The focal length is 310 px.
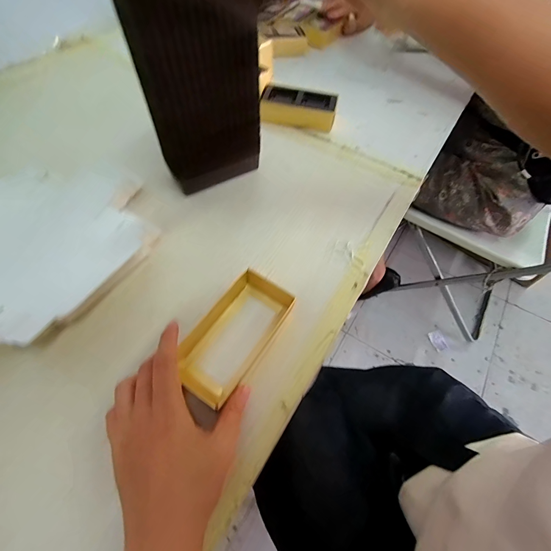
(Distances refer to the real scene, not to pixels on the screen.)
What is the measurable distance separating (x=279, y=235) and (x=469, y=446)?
32.4cm

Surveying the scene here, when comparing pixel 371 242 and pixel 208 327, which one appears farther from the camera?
pixel 371 242

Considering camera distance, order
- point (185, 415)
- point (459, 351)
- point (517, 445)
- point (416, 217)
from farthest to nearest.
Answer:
point (459, 351) → point (416, 217) → point (517, 445) → point (185, 415)

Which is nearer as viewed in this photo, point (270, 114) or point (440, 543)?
point (440, 543)

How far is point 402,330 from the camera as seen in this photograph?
3.519ft

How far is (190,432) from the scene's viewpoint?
8.32 inches

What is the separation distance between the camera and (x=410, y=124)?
1.742 ft

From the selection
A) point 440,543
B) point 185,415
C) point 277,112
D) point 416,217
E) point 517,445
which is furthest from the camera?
point 416,217

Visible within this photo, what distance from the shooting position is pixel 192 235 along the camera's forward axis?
356 millimetres

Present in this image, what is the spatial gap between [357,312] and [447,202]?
18.95 inches

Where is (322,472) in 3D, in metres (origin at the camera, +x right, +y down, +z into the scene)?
(0.052, 0.220, 0.346)

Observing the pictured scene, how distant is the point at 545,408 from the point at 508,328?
0.270 meters

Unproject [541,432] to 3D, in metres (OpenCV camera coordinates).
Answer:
(0.792, 0.468, 0.922)

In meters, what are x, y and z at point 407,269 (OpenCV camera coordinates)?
(0.534, -0.025, 1.249)

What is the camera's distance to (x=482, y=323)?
3.632 feet

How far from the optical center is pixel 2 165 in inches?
22.48

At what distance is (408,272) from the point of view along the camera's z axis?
1229 mm

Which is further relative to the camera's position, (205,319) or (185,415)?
(205,319)

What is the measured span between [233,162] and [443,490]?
430mm

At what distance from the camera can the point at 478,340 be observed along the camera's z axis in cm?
107.3

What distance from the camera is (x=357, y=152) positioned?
1.460ft

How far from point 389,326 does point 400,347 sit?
0.075 m
